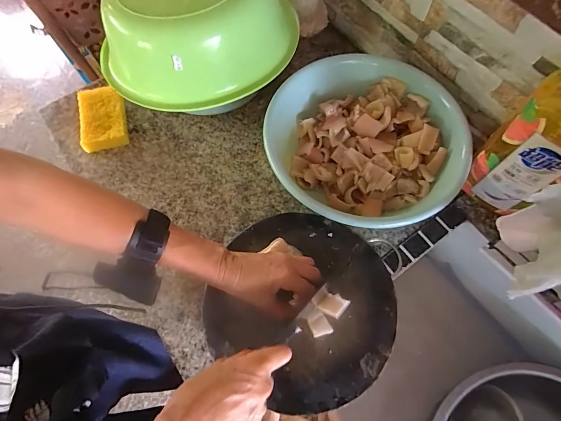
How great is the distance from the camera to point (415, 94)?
0.540 meters

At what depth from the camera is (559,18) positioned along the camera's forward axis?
368 mm

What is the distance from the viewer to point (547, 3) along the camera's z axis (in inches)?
14.45

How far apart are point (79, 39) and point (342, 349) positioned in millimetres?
996

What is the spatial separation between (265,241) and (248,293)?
0.105 meters

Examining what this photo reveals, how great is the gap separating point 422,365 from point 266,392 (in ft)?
1.432

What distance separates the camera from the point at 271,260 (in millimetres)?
404

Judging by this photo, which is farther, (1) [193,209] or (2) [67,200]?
(1) [193,209]

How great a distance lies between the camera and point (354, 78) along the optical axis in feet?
1.859

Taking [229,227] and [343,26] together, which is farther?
[343,26]

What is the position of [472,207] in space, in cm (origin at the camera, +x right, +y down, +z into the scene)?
(30.0, -0.5, 52.1)

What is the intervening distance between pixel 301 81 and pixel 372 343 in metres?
0.418

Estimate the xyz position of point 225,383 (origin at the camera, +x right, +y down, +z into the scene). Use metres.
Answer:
(-0.050, 0.158, 0.304)

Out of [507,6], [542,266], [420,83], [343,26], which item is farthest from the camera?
[343,26]

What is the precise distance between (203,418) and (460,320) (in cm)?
54.7

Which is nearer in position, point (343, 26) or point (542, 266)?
point (542, 266)

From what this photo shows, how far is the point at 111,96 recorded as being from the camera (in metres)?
0.604

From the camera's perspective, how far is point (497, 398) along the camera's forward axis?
0.541 metres

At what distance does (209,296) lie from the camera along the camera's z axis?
49.7 cm

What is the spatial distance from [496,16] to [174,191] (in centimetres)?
51.8

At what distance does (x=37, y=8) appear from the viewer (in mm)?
762

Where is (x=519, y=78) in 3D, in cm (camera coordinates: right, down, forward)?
(31.8, -17.6, 44.4)

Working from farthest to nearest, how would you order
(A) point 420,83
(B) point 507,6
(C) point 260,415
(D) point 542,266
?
(A) point 420,83
(B) point 507,6
(D) point 542,266
(C) point 260,415
